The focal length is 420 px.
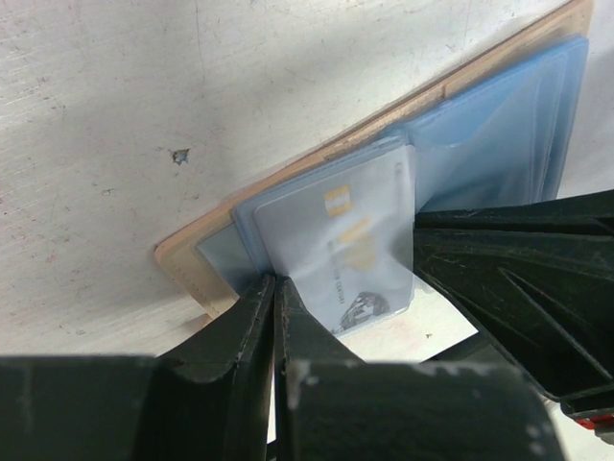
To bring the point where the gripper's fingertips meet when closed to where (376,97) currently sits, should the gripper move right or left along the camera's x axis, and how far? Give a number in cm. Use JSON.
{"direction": "right", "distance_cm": 3.2}

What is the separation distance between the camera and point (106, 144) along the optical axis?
9.5cm

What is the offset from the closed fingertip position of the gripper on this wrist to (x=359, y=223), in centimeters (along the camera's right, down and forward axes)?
(3.0, -2.1, -0.3)

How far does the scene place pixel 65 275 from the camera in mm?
113

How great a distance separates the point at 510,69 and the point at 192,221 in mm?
114

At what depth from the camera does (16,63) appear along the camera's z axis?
77 mm

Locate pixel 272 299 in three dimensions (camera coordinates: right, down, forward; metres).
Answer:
(-0.011, 0.021, 0.127)

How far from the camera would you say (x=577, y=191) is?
22.7 cm

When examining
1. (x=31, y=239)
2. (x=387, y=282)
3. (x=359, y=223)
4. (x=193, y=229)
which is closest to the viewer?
(x=31, y=239)

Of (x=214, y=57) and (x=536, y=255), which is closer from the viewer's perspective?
(x=214, y=57)

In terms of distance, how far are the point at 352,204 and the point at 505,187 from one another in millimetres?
75

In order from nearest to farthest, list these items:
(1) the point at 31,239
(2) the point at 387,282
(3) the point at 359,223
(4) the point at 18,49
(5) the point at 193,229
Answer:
(4) the point at 18,49
(1) the point at 31,239
(5) the point at 193,229
(3) the point at 359,223
(2) the point at 387,282

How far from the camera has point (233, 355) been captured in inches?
3.02

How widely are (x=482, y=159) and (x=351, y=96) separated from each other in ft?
0.21

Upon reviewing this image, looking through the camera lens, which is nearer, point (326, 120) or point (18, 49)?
point (18, 49)

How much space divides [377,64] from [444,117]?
3.4 centimetres

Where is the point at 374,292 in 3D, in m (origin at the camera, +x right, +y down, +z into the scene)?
(0.028, 0.026, 0.175)

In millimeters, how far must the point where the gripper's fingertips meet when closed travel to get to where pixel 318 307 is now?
29

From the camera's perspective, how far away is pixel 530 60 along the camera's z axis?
140mm

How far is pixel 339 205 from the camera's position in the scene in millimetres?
137

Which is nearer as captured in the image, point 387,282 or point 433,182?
point 433,182

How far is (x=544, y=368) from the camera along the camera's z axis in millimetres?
152

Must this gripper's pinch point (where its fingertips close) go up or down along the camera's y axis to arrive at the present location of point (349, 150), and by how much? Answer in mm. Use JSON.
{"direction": "up", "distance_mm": 44}

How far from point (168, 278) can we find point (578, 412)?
0.15 metres

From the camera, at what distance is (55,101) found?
0.277 ft

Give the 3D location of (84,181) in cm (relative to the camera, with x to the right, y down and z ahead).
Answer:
(-5.4, -1.2, 9.8)
